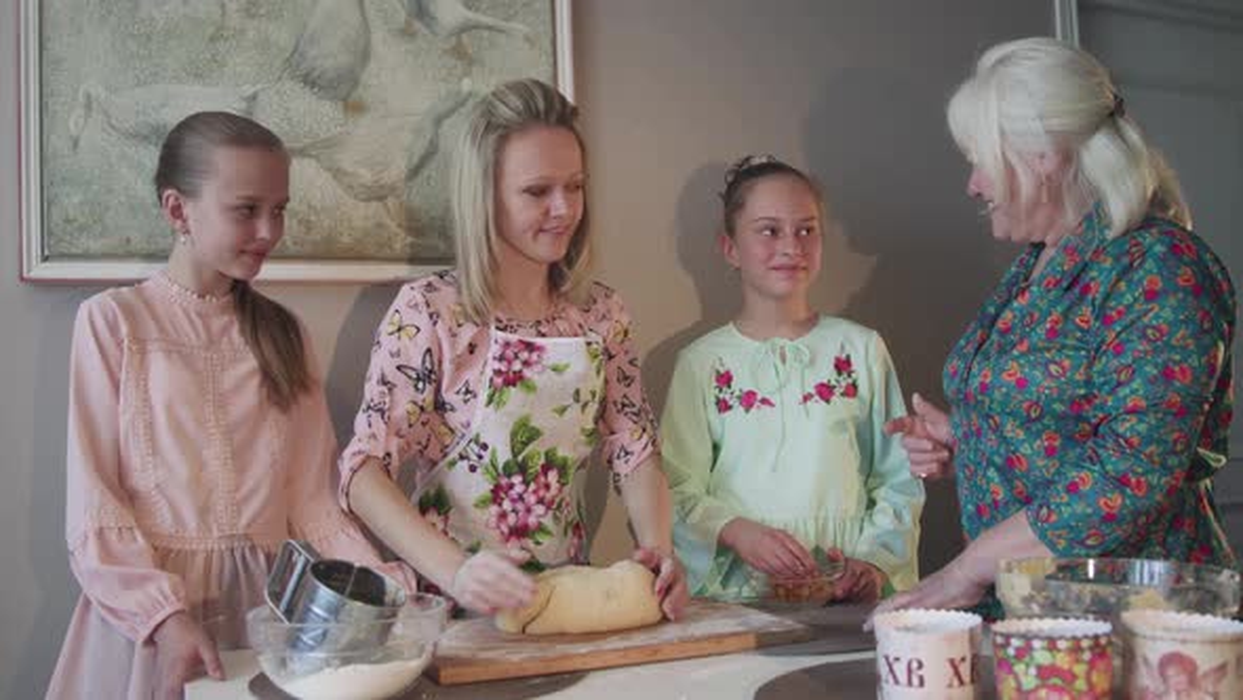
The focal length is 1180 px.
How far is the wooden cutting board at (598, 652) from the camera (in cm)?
104.9
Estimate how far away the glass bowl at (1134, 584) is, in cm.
77.6
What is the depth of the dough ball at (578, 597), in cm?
110.7
